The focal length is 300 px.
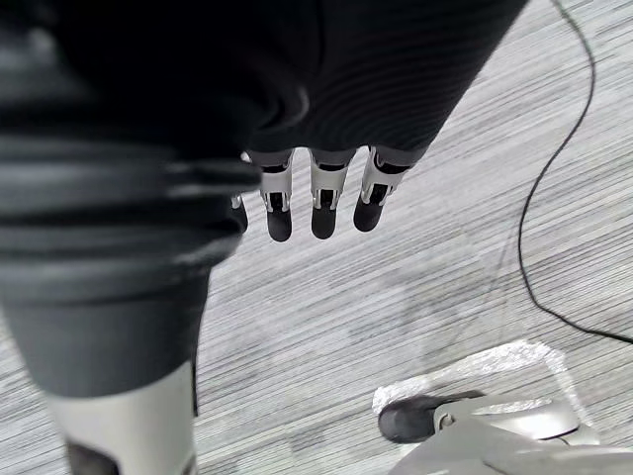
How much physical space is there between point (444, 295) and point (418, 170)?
24.7 centimetres

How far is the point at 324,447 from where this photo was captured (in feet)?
1.75

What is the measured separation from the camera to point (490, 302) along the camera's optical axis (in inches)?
20.23

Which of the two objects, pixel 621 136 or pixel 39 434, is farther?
pixel 39 434

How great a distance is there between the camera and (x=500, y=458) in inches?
8.78

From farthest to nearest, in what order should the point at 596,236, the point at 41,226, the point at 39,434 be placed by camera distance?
the point at 39,434
the point at 596,236
the point at 41,226

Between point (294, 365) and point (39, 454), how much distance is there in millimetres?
692

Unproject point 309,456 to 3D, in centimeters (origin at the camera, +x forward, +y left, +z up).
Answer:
(53.7, -0.1, -37.0)

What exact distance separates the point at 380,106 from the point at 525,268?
22.39 inches

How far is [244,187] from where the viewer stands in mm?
63

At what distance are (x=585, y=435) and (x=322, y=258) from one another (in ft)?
1.45

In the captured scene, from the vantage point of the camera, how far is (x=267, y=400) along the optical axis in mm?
577

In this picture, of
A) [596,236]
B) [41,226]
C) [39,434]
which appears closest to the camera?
[41,226]

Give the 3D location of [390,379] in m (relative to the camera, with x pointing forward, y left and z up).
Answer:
(0.528, -0.144, -0.228)

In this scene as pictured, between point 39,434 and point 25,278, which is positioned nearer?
point 25,278

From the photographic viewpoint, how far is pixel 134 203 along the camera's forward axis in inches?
1.94

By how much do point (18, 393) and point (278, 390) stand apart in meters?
0.74

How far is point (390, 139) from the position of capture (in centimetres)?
8.8

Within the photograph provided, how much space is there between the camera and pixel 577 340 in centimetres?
47.2

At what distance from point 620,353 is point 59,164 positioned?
0.68m

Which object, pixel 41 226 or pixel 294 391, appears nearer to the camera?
pixel 41 226

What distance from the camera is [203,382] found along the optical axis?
0.62 metres

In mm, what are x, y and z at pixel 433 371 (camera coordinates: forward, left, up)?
(514, -215, -209)
